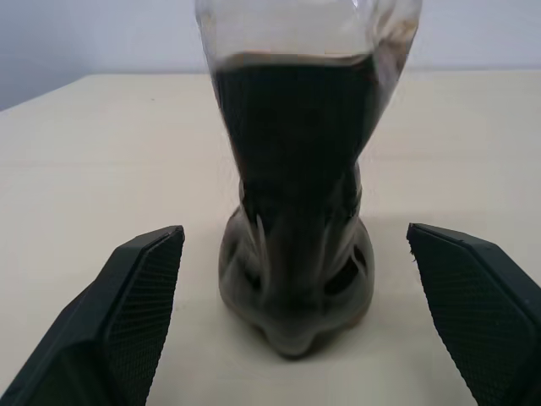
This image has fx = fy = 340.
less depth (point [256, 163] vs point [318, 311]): point [256, 163]
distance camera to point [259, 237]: 8.1 cm
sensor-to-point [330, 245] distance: 8.4 cm
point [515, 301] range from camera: 6.2 cm
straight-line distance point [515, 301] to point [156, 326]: 7.4 cm
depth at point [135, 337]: 6.6 cm
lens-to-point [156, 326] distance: 7.7 cm
